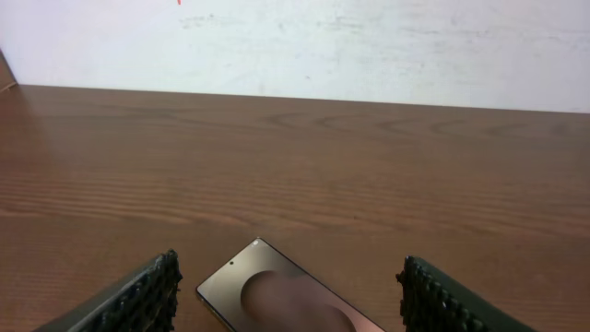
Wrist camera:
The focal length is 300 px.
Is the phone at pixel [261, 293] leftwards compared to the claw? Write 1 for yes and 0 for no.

1

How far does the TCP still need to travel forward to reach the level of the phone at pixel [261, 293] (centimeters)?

10.6 cm.

